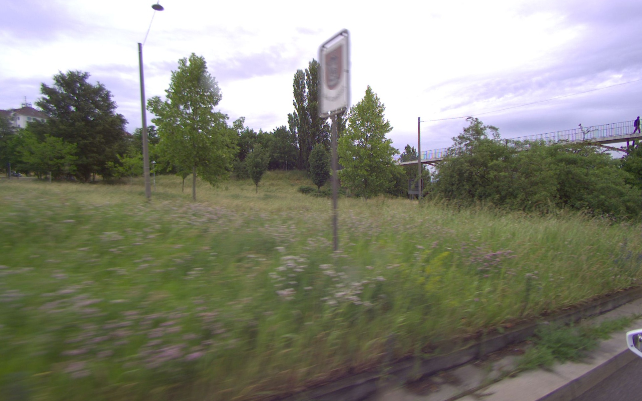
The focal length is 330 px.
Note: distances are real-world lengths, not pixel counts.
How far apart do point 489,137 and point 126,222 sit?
11668 millimetres

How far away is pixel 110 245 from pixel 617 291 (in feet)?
22.7

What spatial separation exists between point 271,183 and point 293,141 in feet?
52.2

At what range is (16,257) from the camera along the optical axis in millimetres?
3673

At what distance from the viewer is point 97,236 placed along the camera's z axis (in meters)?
4.16

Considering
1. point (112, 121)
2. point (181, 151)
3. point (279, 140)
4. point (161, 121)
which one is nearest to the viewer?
point (161, 121)

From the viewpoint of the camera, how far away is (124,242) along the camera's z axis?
4087 millimetres

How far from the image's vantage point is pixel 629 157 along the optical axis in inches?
681

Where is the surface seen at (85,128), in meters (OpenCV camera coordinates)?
(-31.39, -9.45, 43.42)

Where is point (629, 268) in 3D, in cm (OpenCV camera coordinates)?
(470, 96, 505)

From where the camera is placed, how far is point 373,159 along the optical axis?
3579cm

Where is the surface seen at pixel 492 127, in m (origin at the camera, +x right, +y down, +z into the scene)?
(6.51, -2.81, 12.72)

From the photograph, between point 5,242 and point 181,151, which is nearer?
point 5,242

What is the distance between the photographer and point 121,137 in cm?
4964

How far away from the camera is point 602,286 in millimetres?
4576

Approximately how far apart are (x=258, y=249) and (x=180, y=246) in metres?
0.91

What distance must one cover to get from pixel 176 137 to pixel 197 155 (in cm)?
214

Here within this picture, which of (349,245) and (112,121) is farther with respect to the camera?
(112,121)

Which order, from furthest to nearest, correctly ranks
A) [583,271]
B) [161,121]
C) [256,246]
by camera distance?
[161,121]
[583,271]
[256,246]

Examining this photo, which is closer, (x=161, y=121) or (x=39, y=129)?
(x=161, y=121)

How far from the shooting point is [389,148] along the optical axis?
36995 millimetres

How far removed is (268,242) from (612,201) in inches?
434

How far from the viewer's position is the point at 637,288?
16.9 feet
